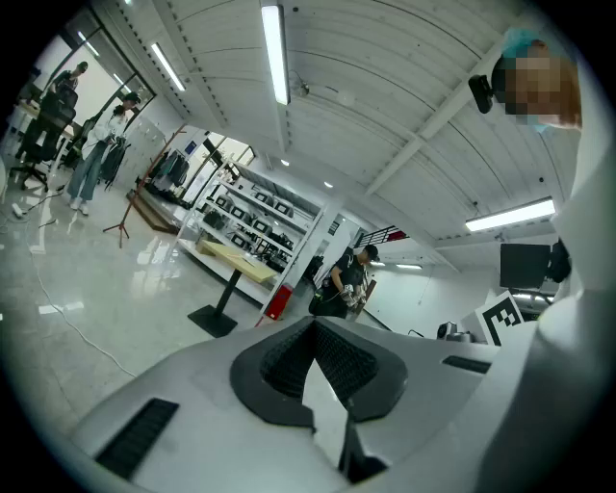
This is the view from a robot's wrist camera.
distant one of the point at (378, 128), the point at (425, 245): the point at (425, 245)
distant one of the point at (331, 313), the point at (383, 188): the point at (383, 188)
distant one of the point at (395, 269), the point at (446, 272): the point at (395, 269)
